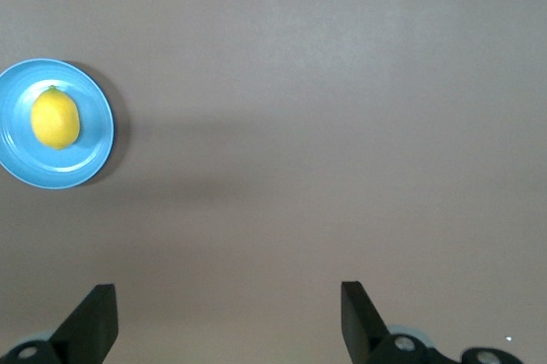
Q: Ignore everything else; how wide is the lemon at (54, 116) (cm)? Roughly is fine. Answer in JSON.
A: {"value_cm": 8}
